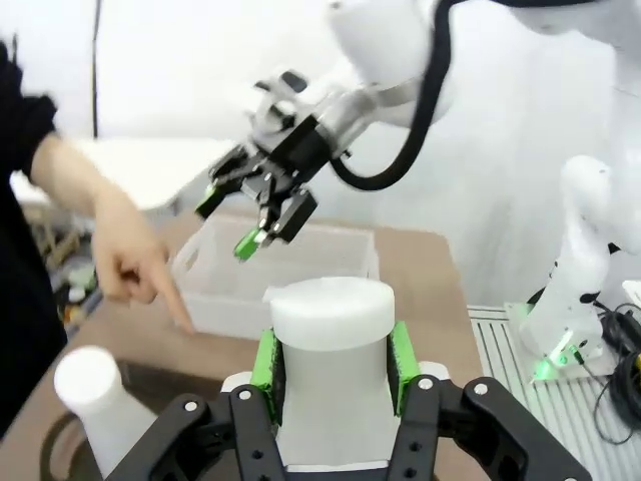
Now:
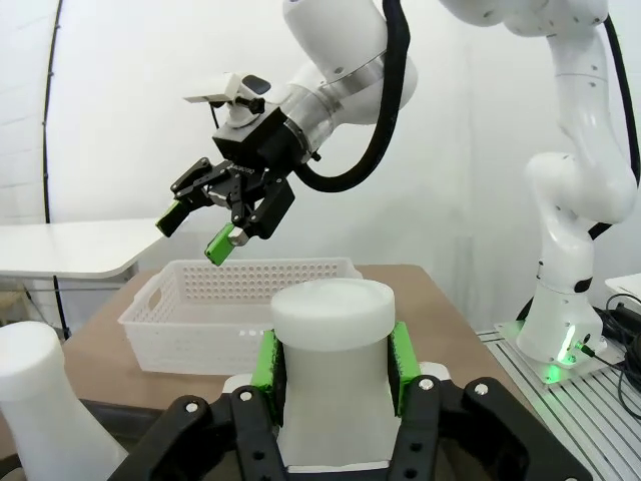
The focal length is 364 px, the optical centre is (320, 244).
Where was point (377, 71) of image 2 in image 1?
[412, 91]
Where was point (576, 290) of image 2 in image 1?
[581, 300]
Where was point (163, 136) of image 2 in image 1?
[214, 61]
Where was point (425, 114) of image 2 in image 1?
[483, 67]
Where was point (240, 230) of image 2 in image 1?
[264, 236]
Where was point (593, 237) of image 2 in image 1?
[611, 251]
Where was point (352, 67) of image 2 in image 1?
[387, 85]
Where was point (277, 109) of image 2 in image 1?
[310, 116]
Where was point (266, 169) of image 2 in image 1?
[296, 172]
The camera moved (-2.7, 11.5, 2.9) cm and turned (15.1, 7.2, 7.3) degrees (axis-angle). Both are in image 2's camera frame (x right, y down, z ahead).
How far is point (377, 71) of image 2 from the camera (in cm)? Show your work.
Match in image 1: (412, 91)
Lens distortion: too large to triangulate
Estimated depth ≈ 34.7 cm
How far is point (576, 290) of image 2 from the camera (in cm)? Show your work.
Match in image 1: (581, 300)
Lens distortion: too large to triangulate
Estimated depth ≈ 56.1 cm
